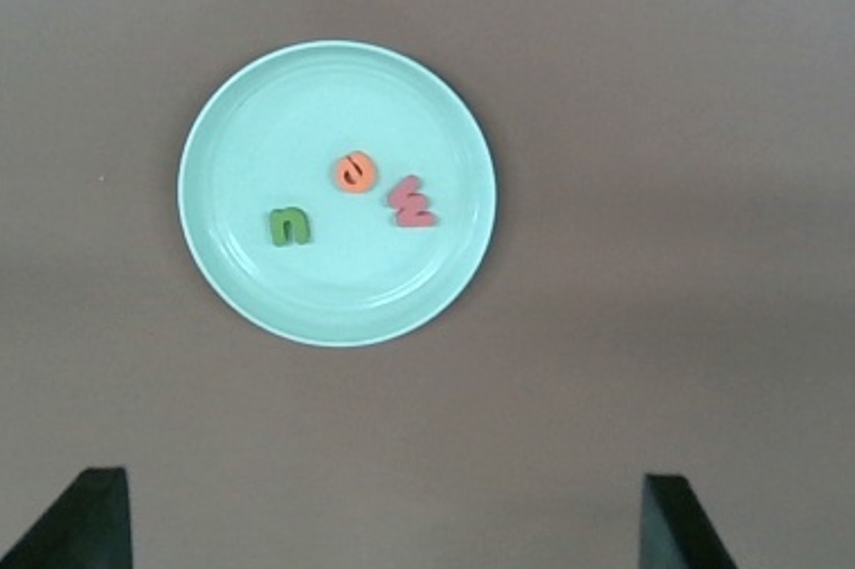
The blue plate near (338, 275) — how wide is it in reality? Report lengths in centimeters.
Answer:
19.7 centimeters
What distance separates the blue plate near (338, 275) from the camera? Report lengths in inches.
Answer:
22.7 inches
